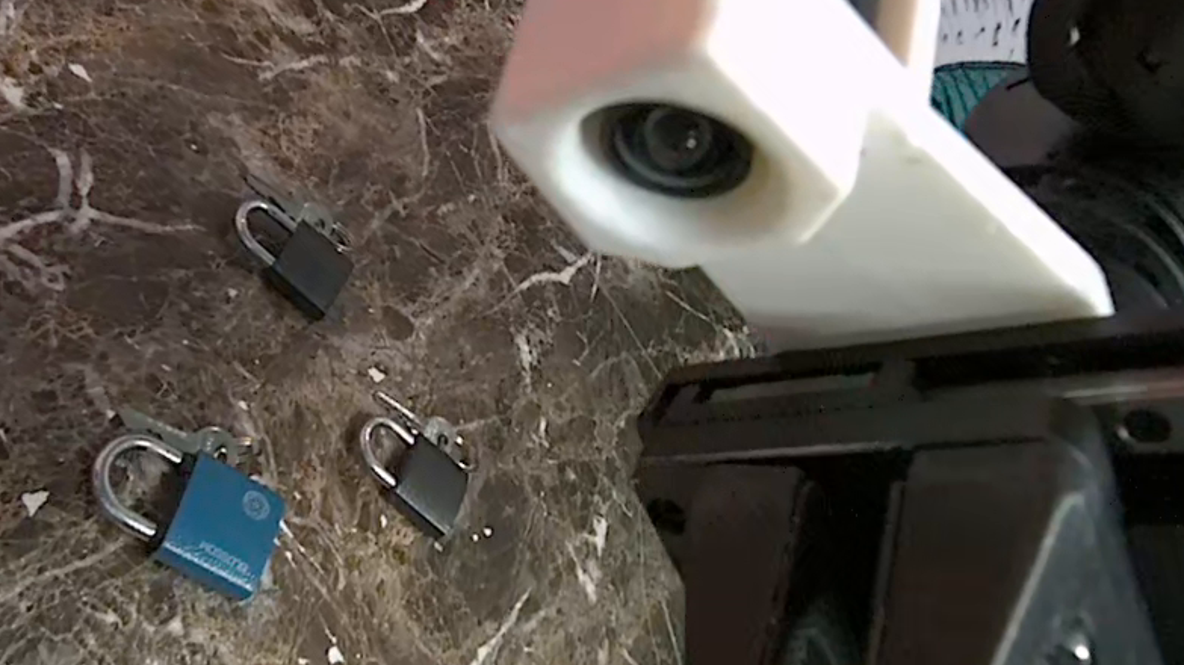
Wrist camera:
Q: I'm curious, is the smaller blue padlock at pixel (224,529) wider than 20 mm? Yes or no?
A: yes
Q: On the screen, to get to the dark padlock at pixel (304,265), which vertical direction does the smaller blue padlock at pixel (224,529) need to take?
A: up
